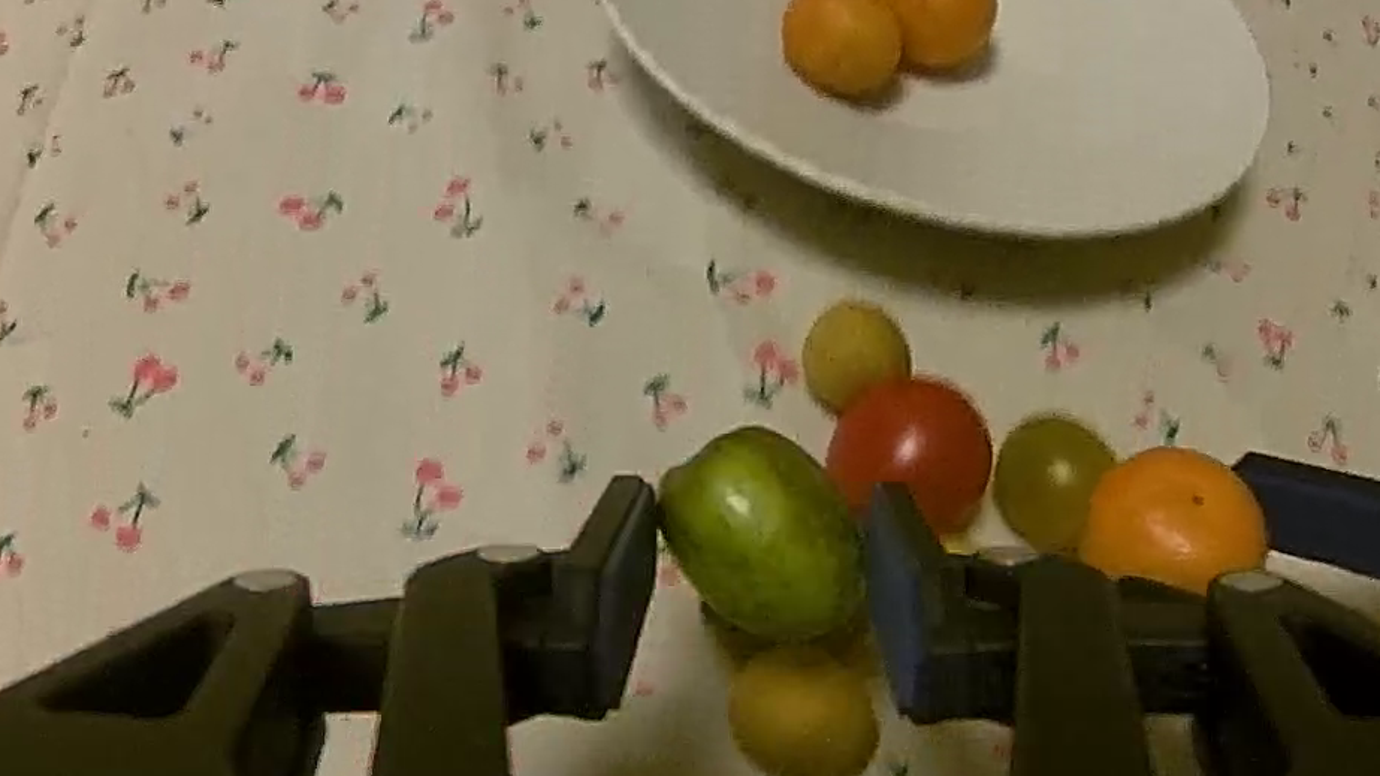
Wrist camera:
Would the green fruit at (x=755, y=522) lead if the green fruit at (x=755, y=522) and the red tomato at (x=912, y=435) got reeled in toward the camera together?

Yes.

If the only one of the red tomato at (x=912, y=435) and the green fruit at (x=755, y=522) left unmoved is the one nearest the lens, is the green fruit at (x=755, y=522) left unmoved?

Yes.

